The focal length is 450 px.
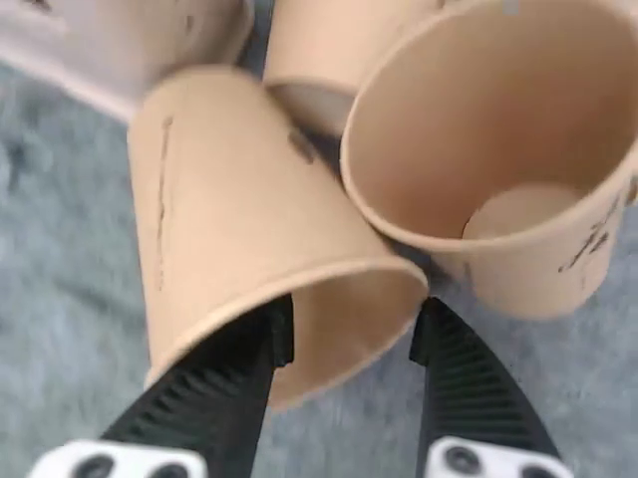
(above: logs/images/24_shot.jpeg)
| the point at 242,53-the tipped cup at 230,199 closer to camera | the tipped cup at 230,199 |
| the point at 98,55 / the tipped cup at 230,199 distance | 7.1 cm |
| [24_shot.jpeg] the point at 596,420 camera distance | 18.5 cm |
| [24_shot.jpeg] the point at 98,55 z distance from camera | 13.9 cm |
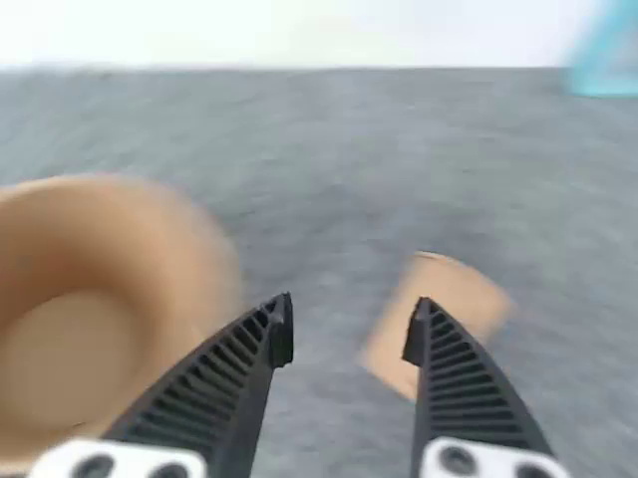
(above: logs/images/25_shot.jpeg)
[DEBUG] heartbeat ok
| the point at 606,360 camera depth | 34.4 cm |
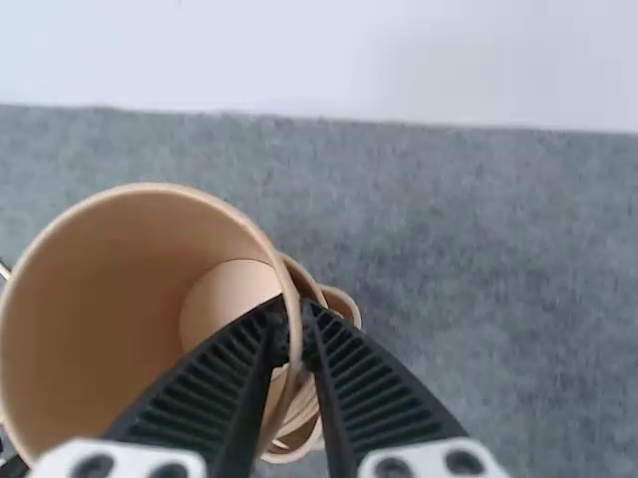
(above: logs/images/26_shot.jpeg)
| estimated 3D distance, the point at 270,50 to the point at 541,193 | 27.3 cm |
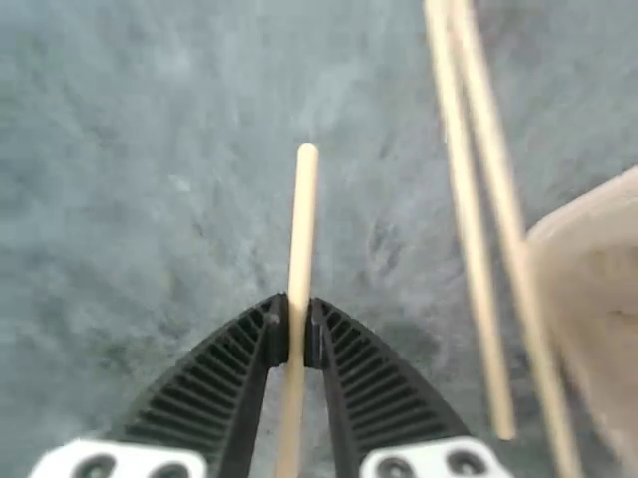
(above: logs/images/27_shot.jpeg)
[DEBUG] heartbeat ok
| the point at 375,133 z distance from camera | 16.4 cm |
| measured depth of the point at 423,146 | 16.5 cm |
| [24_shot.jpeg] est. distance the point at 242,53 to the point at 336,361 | 12.8 cm |
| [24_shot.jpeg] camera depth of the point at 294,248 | 10.2 cm |
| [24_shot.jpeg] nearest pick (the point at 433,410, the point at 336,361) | the point at 433,410 |
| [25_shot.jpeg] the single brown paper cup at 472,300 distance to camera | 28.1 cm |
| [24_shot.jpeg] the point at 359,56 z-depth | 13.8 cm |
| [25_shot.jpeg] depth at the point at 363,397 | 32.2 cm |
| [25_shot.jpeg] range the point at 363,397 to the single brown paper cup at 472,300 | 10.7 cm |
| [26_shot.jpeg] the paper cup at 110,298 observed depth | 16.5 cm |
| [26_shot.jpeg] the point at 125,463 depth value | 7.1 cm |
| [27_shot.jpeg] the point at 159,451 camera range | 7.6 cm |
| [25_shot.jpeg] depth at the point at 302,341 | 33.3 cm |
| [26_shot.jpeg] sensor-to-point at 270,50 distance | 41.0 cm |
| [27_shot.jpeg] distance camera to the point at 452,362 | 15.6 cm |
